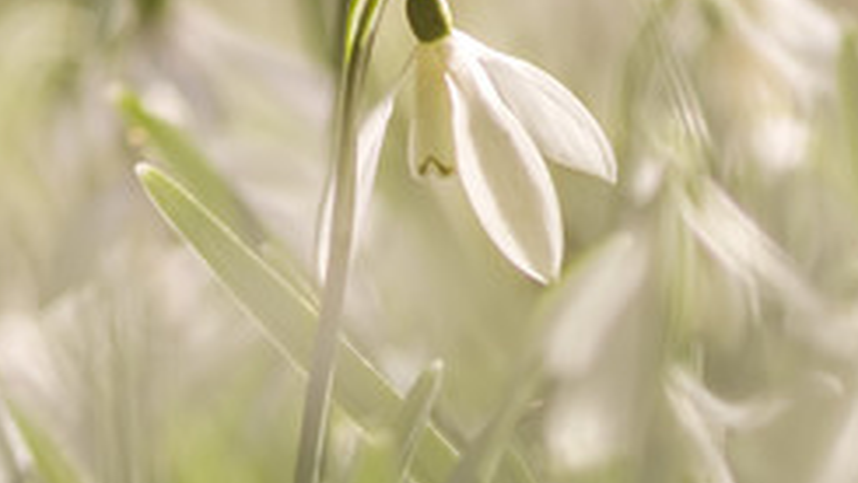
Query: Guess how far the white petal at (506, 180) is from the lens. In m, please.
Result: About 0.336 m
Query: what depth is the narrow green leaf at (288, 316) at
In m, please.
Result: About 0.350 m
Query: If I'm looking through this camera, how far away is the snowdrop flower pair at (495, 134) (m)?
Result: About 0.336 m
